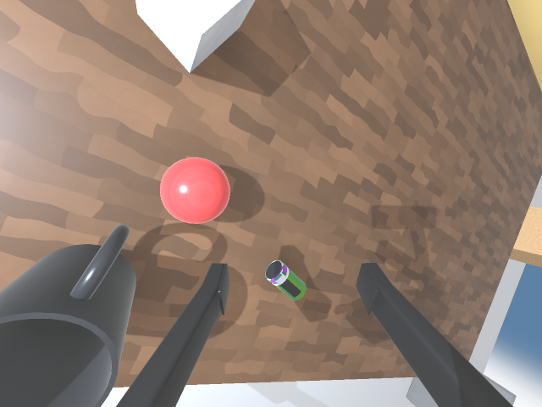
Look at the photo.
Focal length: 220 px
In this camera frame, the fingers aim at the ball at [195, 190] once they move up.
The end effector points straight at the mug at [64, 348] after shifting 17.4 centimeters to the left and 5.9 centimeters down.
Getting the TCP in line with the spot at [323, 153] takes 5.1 centimeters to the right and 3.9 centimeters up.
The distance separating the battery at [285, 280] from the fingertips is 10.4 centimeters.
